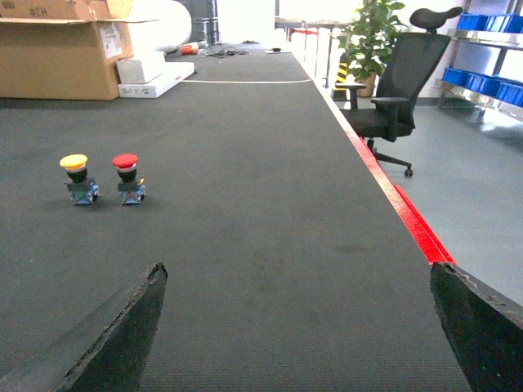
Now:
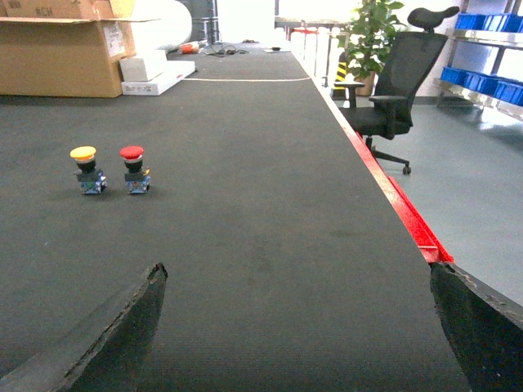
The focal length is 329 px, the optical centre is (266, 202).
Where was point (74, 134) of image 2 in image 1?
[68, 139]
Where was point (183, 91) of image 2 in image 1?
[182, 94]
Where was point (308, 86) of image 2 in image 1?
[309, 88]
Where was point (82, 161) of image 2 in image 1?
[72, 170]
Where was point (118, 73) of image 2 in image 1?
[115, 75]
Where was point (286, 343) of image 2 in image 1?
[289, 375]
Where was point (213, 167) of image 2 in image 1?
[212, 175]
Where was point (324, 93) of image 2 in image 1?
[325, 95]
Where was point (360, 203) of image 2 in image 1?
[366, 214]
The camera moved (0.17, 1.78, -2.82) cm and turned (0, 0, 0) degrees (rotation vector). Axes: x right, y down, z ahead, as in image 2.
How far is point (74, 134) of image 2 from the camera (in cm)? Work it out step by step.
Same point in image 1: (68, 139)
Lens distortion: small
Without the rotation = (68, 139) rotated by (0, 0, 0) degrees = (68, 139)
Parallax in x = 68 − 74 = -6 px, too small to triangulate
Depth ≈ 84.5 cm
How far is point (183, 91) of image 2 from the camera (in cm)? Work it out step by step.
Same point in image 1: (182, 94)
Lens distortion: small
Without the rotation = (182, 94) rotated by (0, 0, 0) degrees = (182, 94)
Parallax in y = 94 − 91 = 3 px, too small to triangulate
Depth ≈ 126.7 cm
